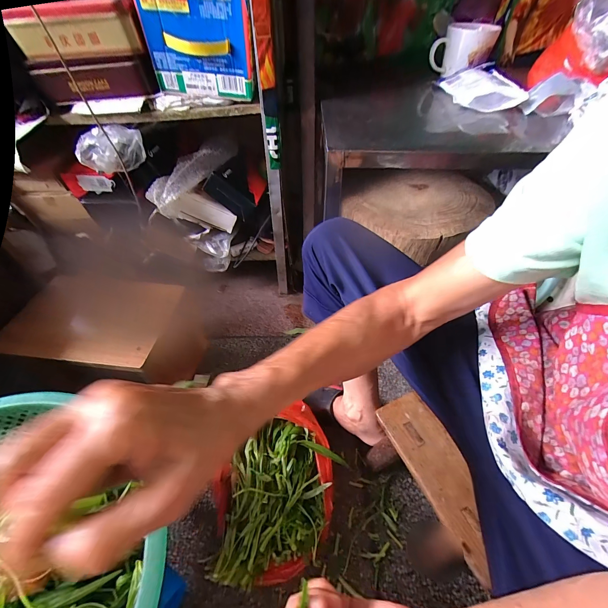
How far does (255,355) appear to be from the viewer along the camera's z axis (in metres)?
0.769

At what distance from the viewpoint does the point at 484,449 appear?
31.8 centimetres

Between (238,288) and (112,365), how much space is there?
48.1 cm

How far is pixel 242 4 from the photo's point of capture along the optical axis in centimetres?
47.1

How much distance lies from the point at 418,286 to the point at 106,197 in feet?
2.392

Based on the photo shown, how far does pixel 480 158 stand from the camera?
1.317 ft

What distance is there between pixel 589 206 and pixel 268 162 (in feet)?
1.821

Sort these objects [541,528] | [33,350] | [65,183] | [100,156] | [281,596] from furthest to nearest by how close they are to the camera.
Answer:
[65,183] → [100,156] → [33,350] → [281,596] → [541,528]

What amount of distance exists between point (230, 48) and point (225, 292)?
602 mm

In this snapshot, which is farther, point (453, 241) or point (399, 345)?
point (453, 241)

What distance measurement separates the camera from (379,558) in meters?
0.497

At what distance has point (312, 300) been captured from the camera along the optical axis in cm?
47.8

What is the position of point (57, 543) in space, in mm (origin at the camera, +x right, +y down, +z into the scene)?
(-104, 101, 123)

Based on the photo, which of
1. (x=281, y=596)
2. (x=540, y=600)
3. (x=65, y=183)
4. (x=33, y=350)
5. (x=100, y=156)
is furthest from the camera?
(x=65, y=183)

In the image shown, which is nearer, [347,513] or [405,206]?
[347,513]

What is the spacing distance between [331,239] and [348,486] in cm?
47.5

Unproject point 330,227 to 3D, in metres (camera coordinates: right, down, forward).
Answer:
(0.039, -0.112, 0.428)

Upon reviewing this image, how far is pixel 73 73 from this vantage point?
0.551 metres

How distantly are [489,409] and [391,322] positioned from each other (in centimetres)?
15.1

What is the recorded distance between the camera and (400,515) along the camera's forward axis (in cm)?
54.2

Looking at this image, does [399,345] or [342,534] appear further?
[342,534]

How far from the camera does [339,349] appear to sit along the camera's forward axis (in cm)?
25.4

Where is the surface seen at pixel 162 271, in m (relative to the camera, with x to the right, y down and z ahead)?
(-0.445, -0.104, 0.922)
